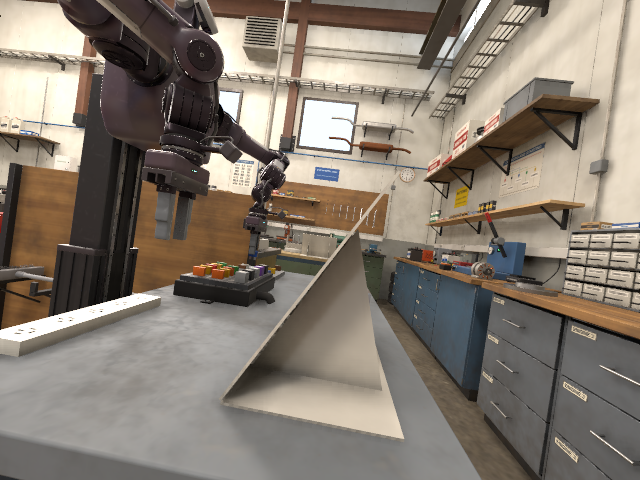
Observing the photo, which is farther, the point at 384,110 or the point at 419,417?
the point at 384,110

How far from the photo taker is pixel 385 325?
65.1cm

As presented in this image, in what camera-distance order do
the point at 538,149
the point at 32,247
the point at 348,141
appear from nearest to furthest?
the point at 32,247 → the point at 538,149 → the point at 348,141

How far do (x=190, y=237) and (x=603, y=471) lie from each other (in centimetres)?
207.6

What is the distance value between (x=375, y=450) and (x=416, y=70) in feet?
21.413

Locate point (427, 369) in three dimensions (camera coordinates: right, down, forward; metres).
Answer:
(0.970, 1.169, 2.423)

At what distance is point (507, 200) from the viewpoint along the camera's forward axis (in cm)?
288.5

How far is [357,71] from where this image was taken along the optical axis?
5.454 m

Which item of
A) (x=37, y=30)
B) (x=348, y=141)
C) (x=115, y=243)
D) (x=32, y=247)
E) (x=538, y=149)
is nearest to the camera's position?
(x=115, y=243)

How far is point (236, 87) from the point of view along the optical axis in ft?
18.485

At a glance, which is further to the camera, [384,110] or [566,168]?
[384,110]

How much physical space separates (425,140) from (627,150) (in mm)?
3919

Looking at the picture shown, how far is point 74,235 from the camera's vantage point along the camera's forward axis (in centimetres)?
74.7

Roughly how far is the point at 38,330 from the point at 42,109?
859.8 centimetres

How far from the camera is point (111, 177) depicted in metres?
0.752

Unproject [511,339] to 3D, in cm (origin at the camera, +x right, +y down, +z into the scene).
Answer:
(108.8, 56.5, 152.6)

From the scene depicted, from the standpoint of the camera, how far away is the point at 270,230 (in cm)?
557.1

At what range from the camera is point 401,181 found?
17.663ft

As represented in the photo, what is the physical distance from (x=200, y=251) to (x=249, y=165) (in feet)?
14.395

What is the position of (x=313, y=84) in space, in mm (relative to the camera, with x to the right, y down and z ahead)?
(-129, -3096, 5345)

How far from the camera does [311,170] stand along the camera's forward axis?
5.515 metres

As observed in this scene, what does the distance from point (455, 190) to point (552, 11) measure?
221.7 cm

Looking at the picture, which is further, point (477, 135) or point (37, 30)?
point (37, 30)
